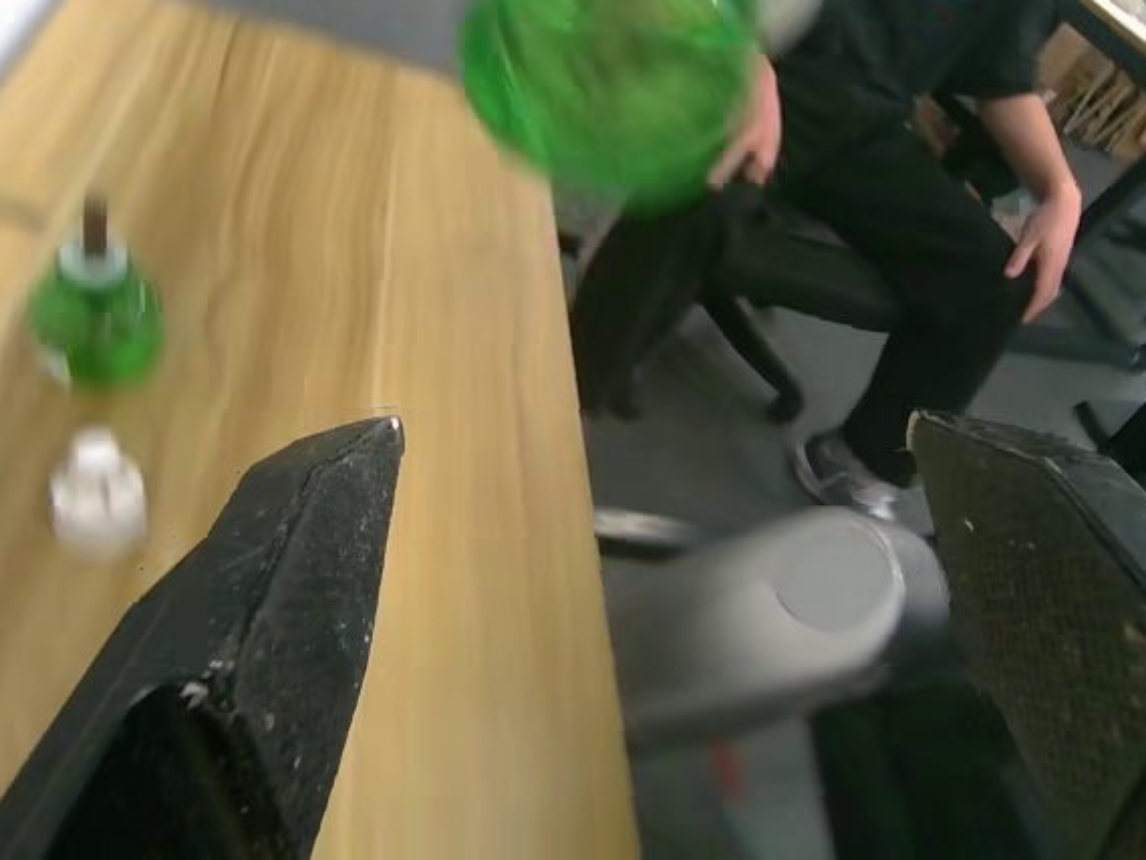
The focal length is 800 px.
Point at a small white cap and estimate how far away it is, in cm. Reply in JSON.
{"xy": [95, 492], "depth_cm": 26.2}
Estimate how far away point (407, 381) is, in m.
0.354
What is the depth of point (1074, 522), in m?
0.071
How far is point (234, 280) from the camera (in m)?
0.359
